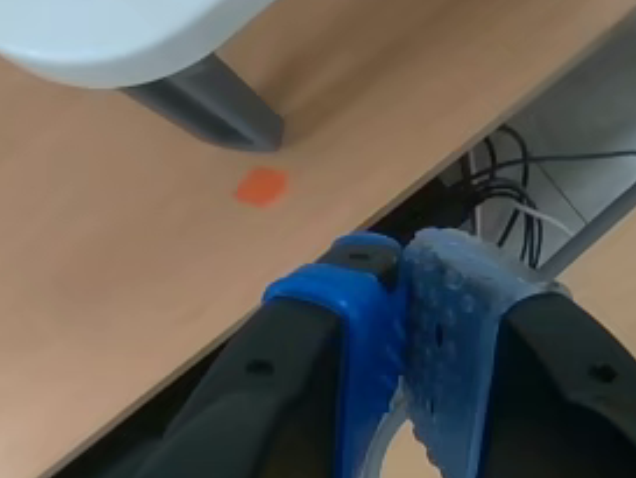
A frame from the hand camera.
Pixel (159, 229) farther than pixel (578, 448) by?
About 39.8 cm.

Pixel (152, 183) farther than pixel (564, 383) by?
About 39.8 cm.

Is pixel (150, 136) more distant from the camera than 30 cm? Write 1 for yes and 0 for no.
1

What is the depth value of pixel (112, 145)?
About 49.3 cm.

Estimate the camera's range to pixel (241, 66).
About 48.2 cm.

Distance, pixel (150, 136) to pixel (241, 66)?
About 6.1 cm.

Checking: how far is pixel (112, 145) from pixel (152, 183)?
About 3.1 cm.

